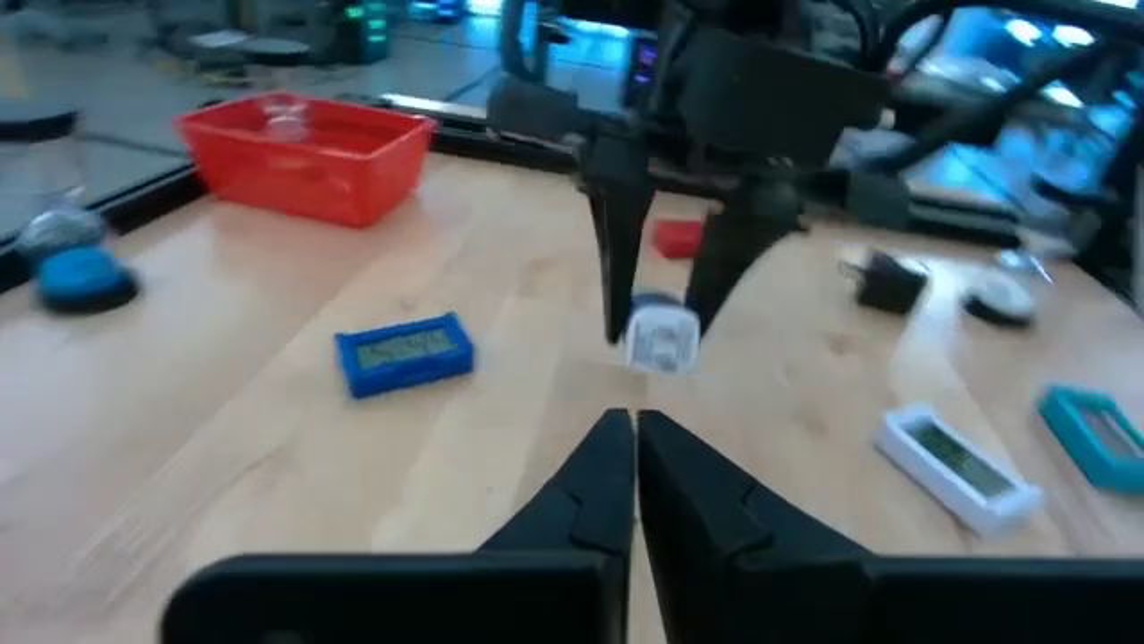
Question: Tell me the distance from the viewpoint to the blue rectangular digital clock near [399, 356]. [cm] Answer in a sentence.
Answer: The blue rectangular digital clock near [399, 356] sits 28.3 centimeters from the camera.

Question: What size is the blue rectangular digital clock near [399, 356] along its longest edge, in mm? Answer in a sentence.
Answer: A ruler laid along the blue rectangular digital clock near [399, 356] would read about 62 millimeters.

